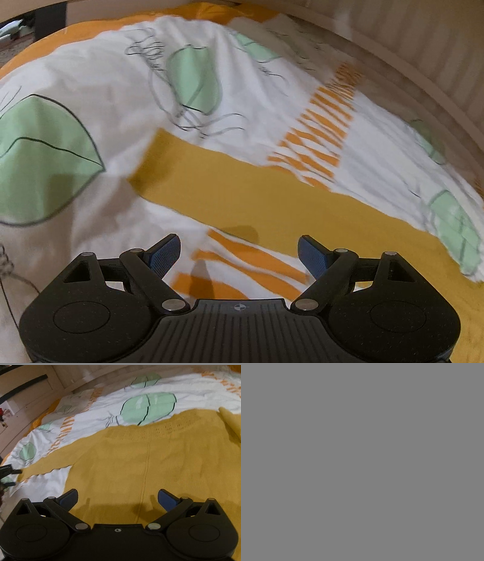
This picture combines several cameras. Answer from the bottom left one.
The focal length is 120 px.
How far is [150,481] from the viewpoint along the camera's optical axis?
19.5cm

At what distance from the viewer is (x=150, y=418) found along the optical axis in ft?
1.16

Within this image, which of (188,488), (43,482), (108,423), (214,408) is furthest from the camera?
(108,423)

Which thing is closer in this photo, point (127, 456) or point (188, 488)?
point (188, 488)

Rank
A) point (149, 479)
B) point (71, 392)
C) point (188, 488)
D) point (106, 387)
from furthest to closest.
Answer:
point (71, 392) > point (106, 387) > point (149, 479) > point (188, 488)

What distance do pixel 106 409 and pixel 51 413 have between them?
1.808 ft

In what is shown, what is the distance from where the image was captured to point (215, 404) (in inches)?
10.17

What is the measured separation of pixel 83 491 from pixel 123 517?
0.11 metres

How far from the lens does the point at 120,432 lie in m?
0.35

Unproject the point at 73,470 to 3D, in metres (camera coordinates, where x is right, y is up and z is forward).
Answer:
(-0.121, -0.019, 0.302)

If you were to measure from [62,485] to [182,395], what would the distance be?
0.48 metres

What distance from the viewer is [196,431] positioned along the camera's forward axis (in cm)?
22.2

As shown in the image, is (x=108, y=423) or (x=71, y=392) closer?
(x=108, y=423)

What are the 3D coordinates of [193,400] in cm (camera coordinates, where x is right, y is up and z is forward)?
(24.5, 20.9, 31.8)

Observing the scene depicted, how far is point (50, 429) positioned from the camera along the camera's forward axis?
65.3cm

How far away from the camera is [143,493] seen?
184 millimetres

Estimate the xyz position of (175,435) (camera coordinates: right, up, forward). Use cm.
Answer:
(12.0, 6.1, 24.6)

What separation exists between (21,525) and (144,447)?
25.1 centimetres

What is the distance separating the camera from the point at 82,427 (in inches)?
20.88

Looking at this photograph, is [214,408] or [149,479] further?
[214,408]

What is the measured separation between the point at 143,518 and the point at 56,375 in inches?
62.41

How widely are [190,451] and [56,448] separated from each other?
49.8 cm

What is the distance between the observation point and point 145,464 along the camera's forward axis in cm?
22.5
